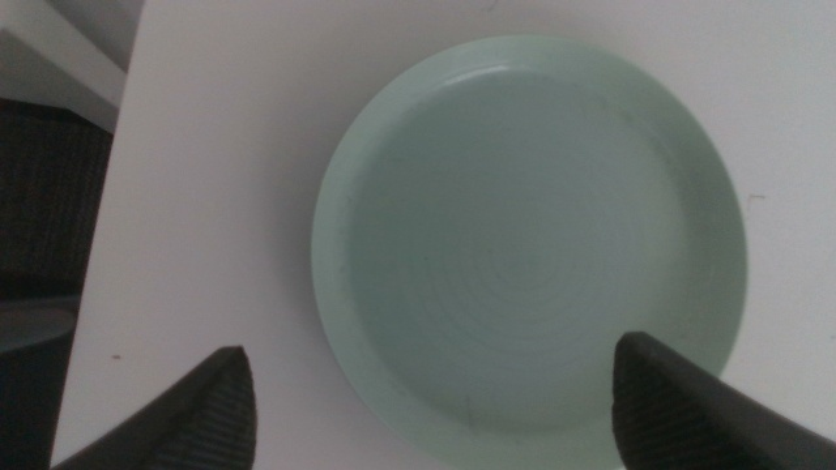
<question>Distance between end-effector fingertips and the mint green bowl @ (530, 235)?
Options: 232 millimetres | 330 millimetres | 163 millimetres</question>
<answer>163 millimetres</answer>
